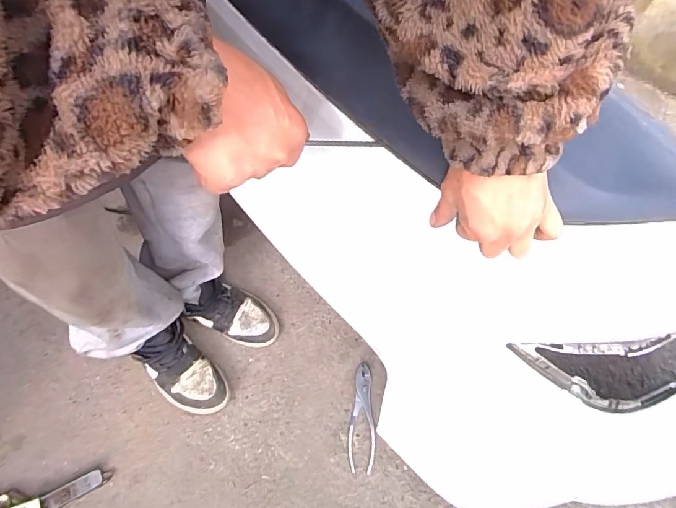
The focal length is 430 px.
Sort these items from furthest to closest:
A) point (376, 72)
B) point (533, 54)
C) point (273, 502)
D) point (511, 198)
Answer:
1. point (273, 502)
2. point (376, 72)
3. point (511, 198)
4. point (533, 54)

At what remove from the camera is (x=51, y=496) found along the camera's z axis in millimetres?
711

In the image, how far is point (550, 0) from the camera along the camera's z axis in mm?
250

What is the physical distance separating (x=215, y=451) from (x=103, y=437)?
206 millimetres

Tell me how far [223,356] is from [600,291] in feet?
2.219

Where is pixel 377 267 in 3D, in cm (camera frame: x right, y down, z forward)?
(5.2, 1.8, 56.3)

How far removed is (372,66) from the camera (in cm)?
44.9

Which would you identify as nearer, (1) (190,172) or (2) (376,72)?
(2) (376,72)

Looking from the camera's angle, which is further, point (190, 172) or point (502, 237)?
point (190, 172)

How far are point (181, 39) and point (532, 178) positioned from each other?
270mm

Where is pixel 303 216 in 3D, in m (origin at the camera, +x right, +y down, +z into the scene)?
(-0.048, -0.051, 0.587)

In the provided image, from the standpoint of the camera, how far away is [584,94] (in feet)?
0.858

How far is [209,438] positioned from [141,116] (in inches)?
28.46

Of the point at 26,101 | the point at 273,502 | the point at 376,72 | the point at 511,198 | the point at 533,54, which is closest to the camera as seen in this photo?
the point at 26,101

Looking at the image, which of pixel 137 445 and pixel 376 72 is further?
pixel 137 445

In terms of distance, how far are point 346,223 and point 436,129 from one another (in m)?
0.282

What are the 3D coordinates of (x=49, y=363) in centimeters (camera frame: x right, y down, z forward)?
(-56.0, 21.2, 83.1)

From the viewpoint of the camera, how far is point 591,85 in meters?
0.261

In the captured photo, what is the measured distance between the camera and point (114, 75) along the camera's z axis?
20.8cm

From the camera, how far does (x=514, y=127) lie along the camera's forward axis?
280mm

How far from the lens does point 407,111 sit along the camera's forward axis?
435 millimetres

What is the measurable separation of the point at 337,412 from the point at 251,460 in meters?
0.178

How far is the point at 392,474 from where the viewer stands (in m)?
0.777
